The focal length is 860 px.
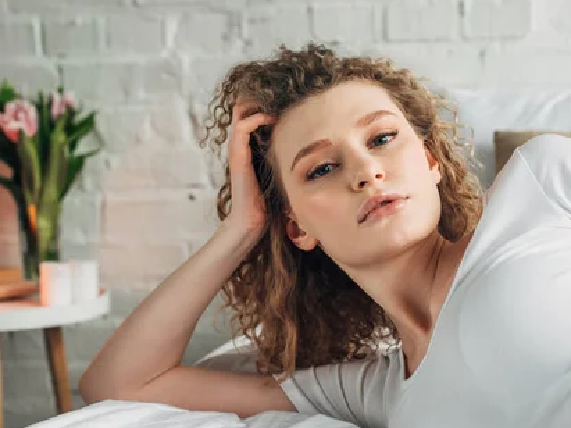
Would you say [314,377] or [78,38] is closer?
[314,377]

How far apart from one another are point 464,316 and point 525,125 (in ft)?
2.42

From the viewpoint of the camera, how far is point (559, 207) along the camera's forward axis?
3.87 ft

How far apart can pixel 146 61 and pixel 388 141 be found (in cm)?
118

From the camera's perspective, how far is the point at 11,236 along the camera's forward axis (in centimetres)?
238

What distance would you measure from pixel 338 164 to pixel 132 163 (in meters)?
1.17

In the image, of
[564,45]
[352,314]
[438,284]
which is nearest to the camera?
[438,284]

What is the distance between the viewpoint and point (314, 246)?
1.40m

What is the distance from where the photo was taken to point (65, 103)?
7.02 feet

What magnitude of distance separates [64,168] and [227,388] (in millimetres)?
974

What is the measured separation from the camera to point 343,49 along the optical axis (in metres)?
2.14

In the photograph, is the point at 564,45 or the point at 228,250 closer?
the point at 228,250

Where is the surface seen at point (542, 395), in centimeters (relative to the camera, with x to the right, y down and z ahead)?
(31, 22, 103)

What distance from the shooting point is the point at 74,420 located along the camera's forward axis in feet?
3.91

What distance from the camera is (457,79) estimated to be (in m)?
2.11

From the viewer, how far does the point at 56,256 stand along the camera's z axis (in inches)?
84.1

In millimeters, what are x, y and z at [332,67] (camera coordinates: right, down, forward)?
(75, -232, 1368)

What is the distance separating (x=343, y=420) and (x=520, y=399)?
0.36m

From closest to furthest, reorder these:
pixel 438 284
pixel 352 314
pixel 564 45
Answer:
pixel 438 284
pixel 352 314
pixel 564 45

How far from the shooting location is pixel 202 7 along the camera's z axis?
224 cm

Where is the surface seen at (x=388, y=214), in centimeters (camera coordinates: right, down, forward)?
(14, 0, 118)

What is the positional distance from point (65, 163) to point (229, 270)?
33.8 inches

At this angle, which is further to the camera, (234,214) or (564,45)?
(564,45)
